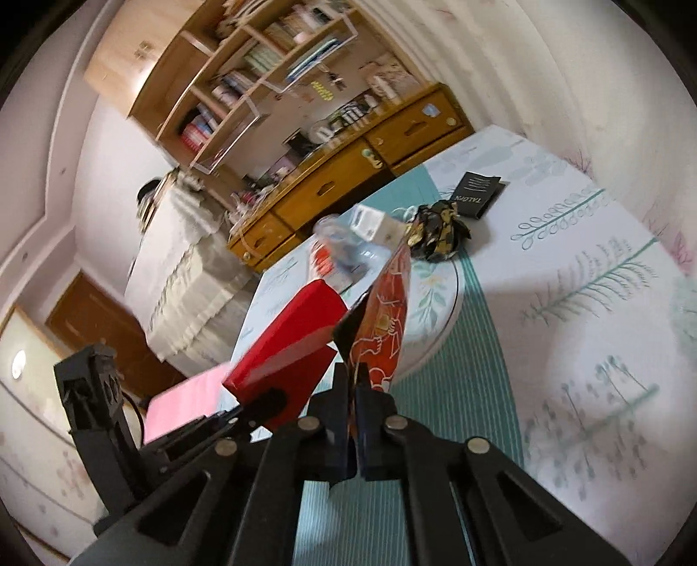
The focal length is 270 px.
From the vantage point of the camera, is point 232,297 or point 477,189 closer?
point 477,189

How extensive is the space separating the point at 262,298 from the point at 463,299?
458mm

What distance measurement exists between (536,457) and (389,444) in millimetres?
125

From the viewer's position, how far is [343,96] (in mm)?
1064

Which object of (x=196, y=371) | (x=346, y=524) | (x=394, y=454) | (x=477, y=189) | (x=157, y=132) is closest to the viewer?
(x=394, y=454)

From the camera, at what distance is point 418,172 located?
0.443 metres

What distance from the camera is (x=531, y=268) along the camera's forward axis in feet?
0.635

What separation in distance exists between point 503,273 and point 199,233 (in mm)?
1422

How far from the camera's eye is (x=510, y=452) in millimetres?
128

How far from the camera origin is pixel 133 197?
57.28 inches

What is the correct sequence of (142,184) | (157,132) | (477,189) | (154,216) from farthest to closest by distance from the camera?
1. (142,184)
2. (154,216)
3. (157,132)
4. (477,189)

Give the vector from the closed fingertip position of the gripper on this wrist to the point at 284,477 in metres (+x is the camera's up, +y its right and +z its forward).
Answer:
(-0.008, -0.018, -0.074)

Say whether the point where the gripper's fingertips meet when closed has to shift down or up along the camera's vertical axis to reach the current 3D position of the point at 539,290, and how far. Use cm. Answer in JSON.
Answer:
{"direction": "up", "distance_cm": 4.4}

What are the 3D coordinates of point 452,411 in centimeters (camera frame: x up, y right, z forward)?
(-8.3, 7.6, 17.6)

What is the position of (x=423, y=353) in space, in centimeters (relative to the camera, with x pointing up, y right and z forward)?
(-4.8, 6.4, 22.5)

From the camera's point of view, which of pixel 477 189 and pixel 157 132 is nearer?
pixel 477 189

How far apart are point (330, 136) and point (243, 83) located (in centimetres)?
55.0

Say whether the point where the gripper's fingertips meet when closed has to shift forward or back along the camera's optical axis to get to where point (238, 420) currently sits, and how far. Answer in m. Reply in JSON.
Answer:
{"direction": "forward", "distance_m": 0.023}

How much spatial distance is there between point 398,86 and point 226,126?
0.841m

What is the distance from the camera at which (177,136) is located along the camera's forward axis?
1093 mm

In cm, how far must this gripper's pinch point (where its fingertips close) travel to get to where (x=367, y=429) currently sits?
5.4

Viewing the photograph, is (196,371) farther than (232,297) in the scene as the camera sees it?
Yes

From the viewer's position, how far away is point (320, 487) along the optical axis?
0.659 feet

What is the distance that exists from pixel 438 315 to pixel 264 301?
0.417 m

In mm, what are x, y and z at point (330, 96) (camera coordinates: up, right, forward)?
(846, -84, 872)

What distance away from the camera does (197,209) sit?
1.199 m

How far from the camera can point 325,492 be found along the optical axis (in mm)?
195
